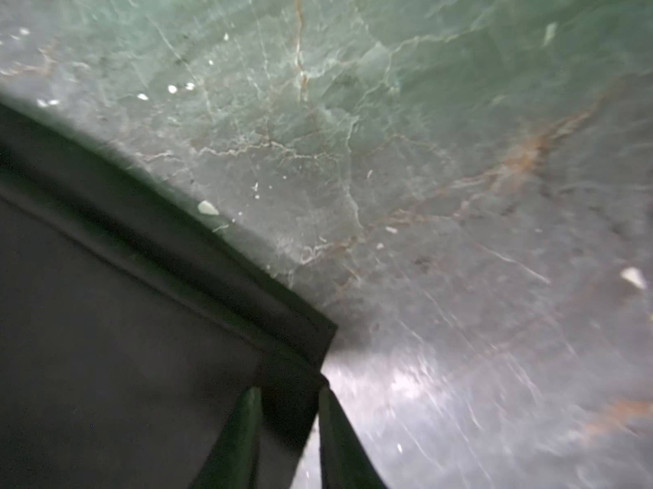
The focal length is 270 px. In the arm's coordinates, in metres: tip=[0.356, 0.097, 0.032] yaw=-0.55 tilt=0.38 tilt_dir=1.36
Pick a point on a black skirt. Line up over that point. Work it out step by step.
Black skirt: pixel (83, 338)
Spot straight below the gripper: (300, 364)
Gap right in the image ≈ -0.091 m
Gap up in the image ≈ 0.010 m
Image right, in the arm's axes = (cos(yaw), sin(yaw)) = (cos(-0.55), sin(-0.55)) = (0.853, -0.523)
Image up, in the arm's axes = (-sin(yaw), cos(yaw)) = (0.523, 0.853)
Move = gap right × image right + gap up × image up = -0.091 × (0.853, -0.523) + 0.010 × (0.523, 0.853) = (-0.072, 0.056) m
New position = tip + move = (0.356, 0.097) + (-0.072, 0.056) = (0.284, 0.153) m
Distance to move = √((-0.072)² + 0.056²) = 0.091 m
Lined up already (within 0.02 m)? 0.091 ≥ 0.02, so no
